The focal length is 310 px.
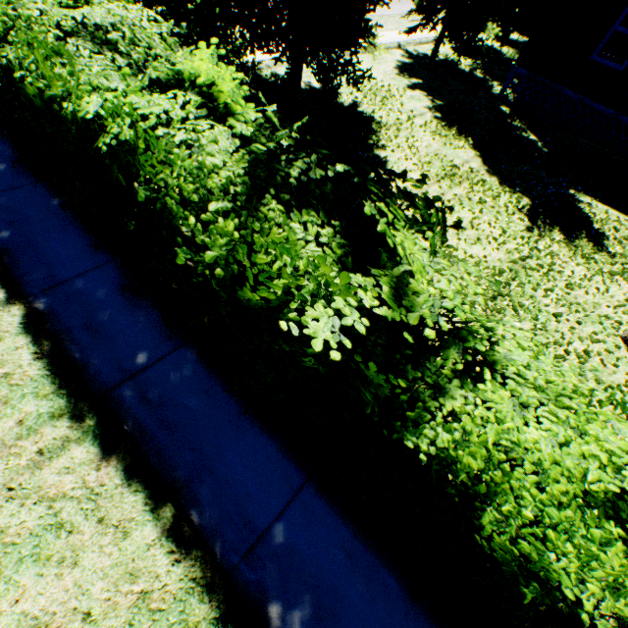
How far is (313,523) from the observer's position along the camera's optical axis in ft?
10.4

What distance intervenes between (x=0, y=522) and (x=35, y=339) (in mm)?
1880

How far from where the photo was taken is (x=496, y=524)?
1857 millimetres

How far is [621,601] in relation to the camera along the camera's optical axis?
5.65 ft

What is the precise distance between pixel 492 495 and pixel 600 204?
10.4 m

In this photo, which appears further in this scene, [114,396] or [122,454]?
[114,396]

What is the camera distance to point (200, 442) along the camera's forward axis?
11.2 ft

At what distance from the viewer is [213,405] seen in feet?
11.9

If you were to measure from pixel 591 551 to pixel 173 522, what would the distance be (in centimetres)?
318

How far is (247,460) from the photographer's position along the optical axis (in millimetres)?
3381

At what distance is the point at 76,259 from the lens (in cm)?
444

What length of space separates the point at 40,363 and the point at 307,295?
11.4ft

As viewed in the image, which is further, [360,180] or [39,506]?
[39,506]

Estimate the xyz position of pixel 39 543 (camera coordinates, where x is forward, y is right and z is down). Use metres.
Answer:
(2.71, -2.37, 1.98)

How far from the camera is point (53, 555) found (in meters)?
2.69

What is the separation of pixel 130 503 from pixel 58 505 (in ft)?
1.99

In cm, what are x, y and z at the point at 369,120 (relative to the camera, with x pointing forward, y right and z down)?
(896, 158, -553)

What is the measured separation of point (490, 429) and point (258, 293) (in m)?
1.74

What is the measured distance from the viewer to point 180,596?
2.69m

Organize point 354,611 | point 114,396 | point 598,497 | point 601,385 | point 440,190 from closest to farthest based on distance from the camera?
point 598,497 < point 354,611 < point 114,396 < point 601,385 < point 440,190

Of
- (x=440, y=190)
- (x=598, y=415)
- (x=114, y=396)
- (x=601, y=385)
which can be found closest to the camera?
(x=598, y=415)

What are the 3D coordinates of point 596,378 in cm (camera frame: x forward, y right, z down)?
(500, 450, 102)

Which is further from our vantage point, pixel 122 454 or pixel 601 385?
pixel 601 385
